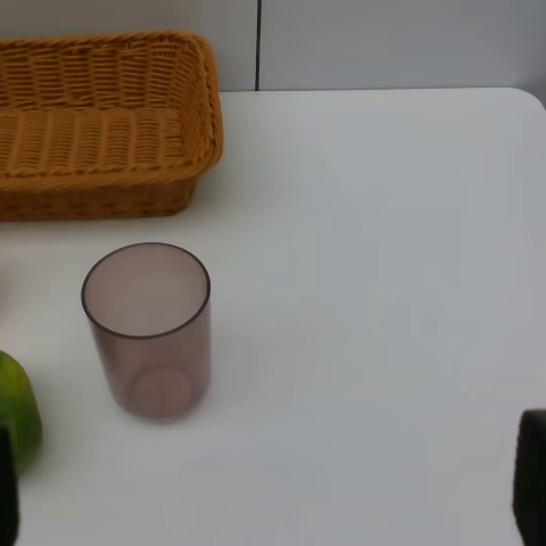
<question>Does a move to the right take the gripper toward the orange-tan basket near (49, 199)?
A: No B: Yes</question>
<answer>A</answer>
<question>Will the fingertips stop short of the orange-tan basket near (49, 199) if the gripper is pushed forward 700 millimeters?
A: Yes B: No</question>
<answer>B</answer>
